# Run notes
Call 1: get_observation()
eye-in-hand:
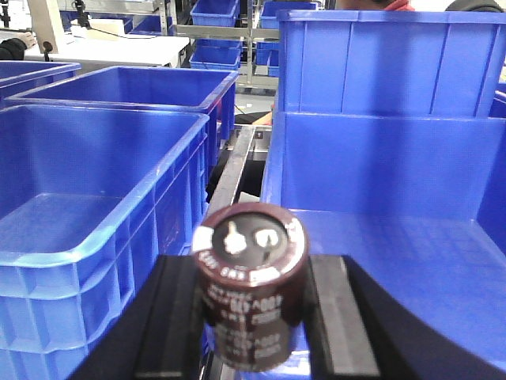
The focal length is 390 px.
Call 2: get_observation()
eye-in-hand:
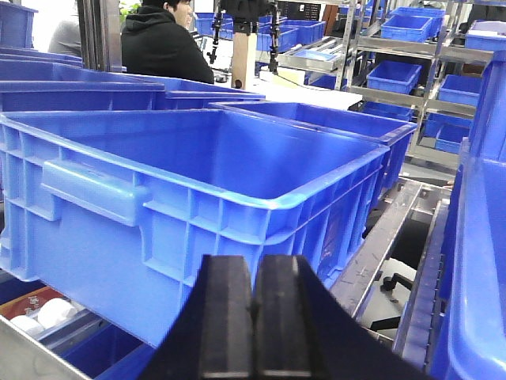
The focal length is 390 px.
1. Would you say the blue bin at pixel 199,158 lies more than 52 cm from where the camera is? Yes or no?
Yes.
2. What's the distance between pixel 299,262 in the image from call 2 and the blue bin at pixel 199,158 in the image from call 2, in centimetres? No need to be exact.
Approximately 58 cm.
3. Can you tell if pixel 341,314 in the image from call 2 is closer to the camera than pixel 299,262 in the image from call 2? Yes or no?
Yes.
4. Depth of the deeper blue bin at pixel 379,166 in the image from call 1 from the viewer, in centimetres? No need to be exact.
Approximately 60 cm.
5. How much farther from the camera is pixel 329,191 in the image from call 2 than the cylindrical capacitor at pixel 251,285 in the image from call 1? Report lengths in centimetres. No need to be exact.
26 cm.
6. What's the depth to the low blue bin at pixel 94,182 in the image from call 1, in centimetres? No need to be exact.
Approximately 66 cm.
